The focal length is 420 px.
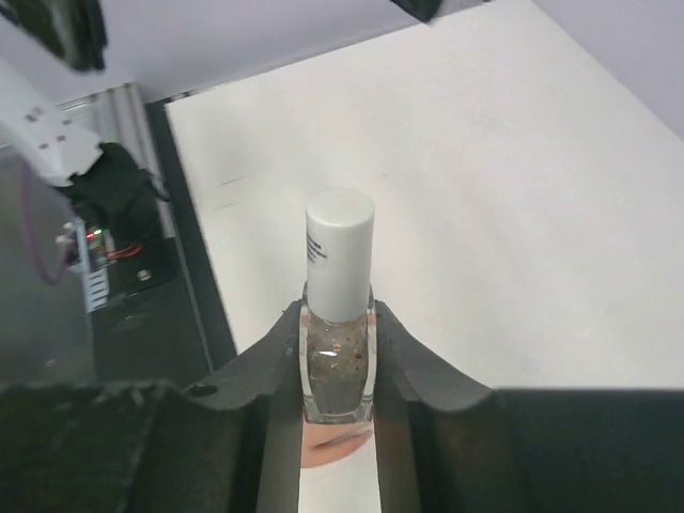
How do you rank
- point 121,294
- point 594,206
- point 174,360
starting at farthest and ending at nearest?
point 594,206
point 121,294
point 174,360

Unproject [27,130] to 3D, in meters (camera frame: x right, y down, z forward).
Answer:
(-0.303, -0.125, 0.395)

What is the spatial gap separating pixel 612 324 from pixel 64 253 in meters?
0.714

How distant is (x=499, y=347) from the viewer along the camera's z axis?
0.487 metres

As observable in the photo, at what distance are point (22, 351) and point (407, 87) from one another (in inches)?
26.32

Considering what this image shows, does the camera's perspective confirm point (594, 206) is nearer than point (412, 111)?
Yes

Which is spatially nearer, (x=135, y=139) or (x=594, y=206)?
(x=594, y=206)

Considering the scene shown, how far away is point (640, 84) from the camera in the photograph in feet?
2.112

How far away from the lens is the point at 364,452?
17.40 inches

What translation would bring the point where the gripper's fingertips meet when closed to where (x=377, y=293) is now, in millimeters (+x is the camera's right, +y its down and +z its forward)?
(45, 22, 376)

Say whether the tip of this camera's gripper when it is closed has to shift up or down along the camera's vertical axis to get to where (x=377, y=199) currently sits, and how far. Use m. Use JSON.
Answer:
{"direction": "up", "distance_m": 0.106}

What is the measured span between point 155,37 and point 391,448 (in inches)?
30.75

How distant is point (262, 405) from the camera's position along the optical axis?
0.068 metres

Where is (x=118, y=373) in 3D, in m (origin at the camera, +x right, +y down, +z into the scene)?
(-0.266, 0.132, 0.488)

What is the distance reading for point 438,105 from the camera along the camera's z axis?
670mm

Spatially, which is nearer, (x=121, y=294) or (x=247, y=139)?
(x=121, y=294)

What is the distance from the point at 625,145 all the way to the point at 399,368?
0.693m

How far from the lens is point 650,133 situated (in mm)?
623

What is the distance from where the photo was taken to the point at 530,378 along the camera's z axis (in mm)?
469

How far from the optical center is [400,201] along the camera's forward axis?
587 mm

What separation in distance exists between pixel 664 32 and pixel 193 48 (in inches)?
28.33

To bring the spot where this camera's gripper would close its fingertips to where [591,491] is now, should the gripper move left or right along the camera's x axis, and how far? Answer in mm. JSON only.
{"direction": "right", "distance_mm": 19}

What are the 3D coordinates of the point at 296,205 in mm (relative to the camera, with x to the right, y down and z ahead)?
(-66, -80, 593)

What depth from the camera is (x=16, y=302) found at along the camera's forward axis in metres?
0.541

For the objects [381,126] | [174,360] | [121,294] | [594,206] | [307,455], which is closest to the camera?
[307,455]

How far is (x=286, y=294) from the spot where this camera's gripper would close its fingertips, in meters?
0.388

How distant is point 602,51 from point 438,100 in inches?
11.36
